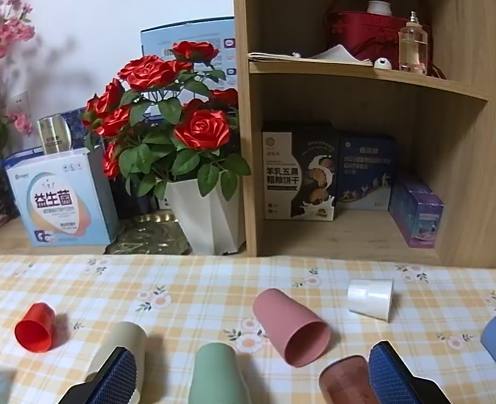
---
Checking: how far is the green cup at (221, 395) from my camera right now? The camera is separated from the green cup at (221, 395) by 27.6 cm.
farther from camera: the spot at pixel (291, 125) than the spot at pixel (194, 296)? yes
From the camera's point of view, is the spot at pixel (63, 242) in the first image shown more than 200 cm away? no
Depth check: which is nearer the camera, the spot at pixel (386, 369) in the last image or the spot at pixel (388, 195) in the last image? The spot at pixel (386, 369) in the last image and the spot at pixel (388, 195) in the last image differ in depth, and the closer of them is the spot at pixel (386, 369) in the last image.
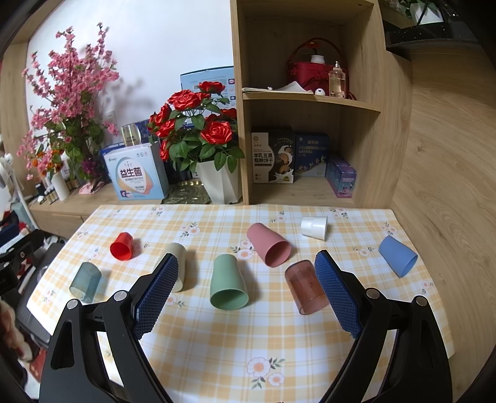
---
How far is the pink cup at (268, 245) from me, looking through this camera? The pink cup at (268, 245) is at a depth of 39.7 cm.
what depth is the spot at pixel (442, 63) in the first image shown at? The scene depth at the spot at pixel (442, 63) in the first image shown is 59.2 cm.
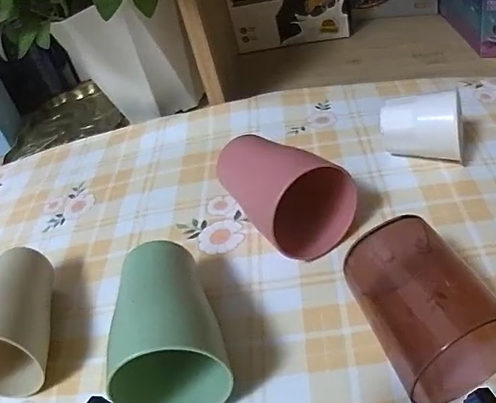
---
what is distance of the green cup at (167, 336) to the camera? The green cup at (167, 336) has a depth from the camera of 22.8 cm.
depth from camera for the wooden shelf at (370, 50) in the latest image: The scene depth at the wooden shelf at (370, 50) in the latest image is 63.6 cm.
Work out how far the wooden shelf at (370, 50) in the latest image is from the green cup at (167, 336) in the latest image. Straight-line distance, the wooden shelf at (370, 50) in the latest image to the green cup at (167, 336) in the latest image: 54.4 cm.
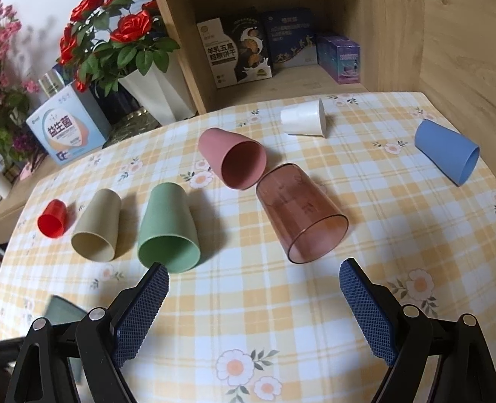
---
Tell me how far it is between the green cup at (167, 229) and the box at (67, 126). Measured in 3D, the distance from the green cup at (167, 229) to the box at (67, 126) is 64.5 cm.
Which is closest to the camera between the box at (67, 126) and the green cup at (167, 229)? In the depth comparison of the box at (67, 126) and the green cup at (167, 229), the closer one is the green cup.
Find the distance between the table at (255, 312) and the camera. The camera sees the table at (255, 312) at a depth of 22.2 cm.
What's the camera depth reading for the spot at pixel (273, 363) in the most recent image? The distance between the lens and the spot at pixel (273, 363) in the most recent image is 18.4 cm.
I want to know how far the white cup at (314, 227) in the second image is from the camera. The picture puts the white cup at (314, 227) in the second image at a depth of 46.5 cm.
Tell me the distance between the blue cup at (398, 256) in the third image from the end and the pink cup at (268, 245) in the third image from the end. As the crow flies, the blue cup at (398, 256) in the third image from the end to the pink cup at (268, 245) in the third image from the end is 32.5 cm.
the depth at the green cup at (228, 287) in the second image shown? The depth of the green cup at (228, 287) in the second image shown is 31.1 cm.
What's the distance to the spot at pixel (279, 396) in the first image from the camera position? From the lens, the spot at pixel (279, 396) in the first image is about 34.1 cm away.
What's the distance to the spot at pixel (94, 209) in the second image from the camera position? From the look of it, the spot at pixel (94, 209) in the second image is 75.8 cm from the camera.
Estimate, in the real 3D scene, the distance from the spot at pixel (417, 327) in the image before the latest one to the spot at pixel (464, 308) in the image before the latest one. The straight-line distance between the spot at pixel (417, 327) in the image before the latest one and the spot at pixel (464, 308) in the image before the latest one is 2.5 cm.
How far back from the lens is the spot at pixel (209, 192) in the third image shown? The distance from the camera to the spot at pixel (209, 192) in the third image shown is 42.0 cm.
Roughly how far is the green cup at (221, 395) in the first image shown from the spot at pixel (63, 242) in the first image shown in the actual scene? Straight-line distance, the green cup at (221, 395) in the first image shown to the spot at pixel (63, 242) in the first image shown: 67.3 cm.
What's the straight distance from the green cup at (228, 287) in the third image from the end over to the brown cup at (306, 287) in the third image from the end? The distance from the green cup at (228, 287) in the third image from the end to the brown cup at (306, 287) in the third image from the end is 13.6 cm.
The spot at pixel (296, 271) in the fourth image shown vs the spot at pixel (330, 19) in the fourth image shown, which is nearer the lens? Checking the spot at pixel (296, 271) in the fourth image shown against the spot at pixel (330, 19) in the fourth image shown, the one with less depth is the spot at pixel (296, 271) in the fourth image shown.
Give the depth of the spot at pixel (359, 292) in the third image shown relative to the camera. From the lens, the spot at pixel (359, 292) in the third image shown is about 25.7 cm away.
